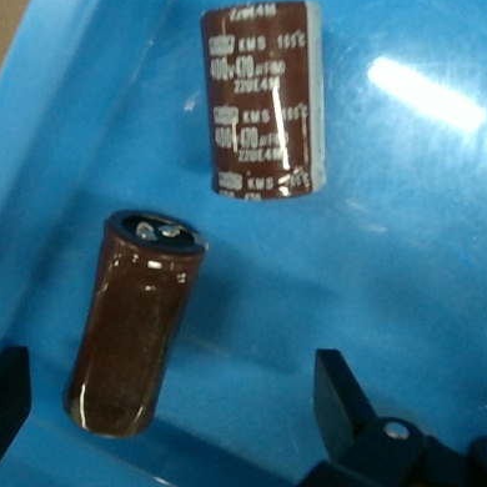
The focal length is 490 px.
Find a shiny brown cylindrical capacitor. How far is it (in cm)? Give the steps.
Position in the image: (135, 325)
Edge pixels: (110, 437), (161, 215)
Span in pixels = sqrt((161 - 110)^2 + (437 - 215)^2) = 228 px
Real span ≈ 6.5 cm
Depth = focal length * real span / span in pixels = 490 * 6.5 / 228 = 14.0 cm
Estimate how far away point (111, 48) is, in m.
0.126
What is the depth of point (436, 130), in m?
0.140
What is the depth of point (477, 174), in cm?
14.2
